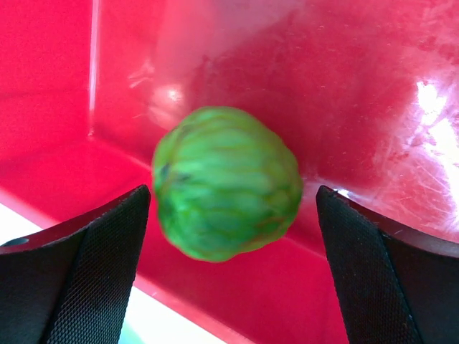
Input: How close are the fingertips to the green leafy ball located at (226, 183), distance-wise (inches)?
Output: 1.4 in
